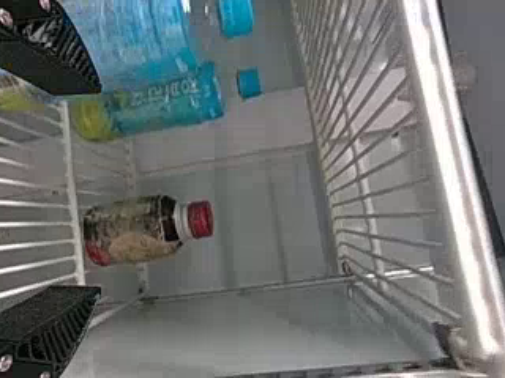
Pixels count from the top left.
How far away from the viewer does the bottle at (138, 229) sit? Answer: Approx. 33.4 cm.
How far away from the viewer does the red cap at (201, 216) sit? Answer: Approx. 33.8 cm.
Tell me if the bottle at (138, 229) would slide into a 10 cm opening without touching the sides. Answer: Yep.
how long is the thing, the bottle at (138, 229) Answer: Approx. 13.0 cm.
